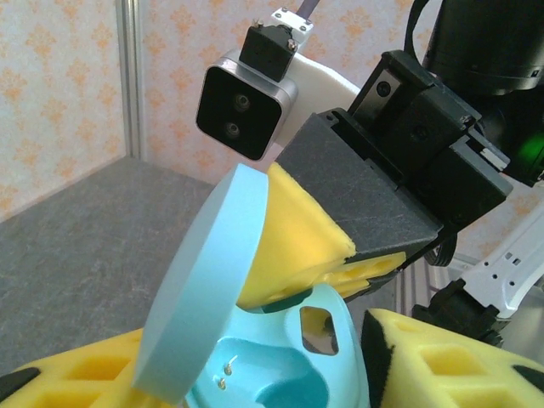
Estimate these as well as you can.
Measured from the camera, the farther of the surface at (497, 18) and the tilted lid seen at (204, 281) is the surface at (497, 18).
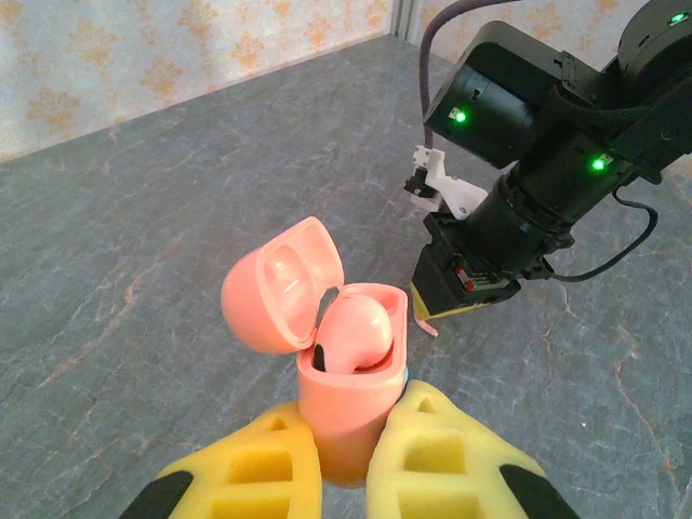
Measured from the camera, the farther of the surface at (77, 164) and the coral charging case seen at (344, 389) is the surface at (77, 164).
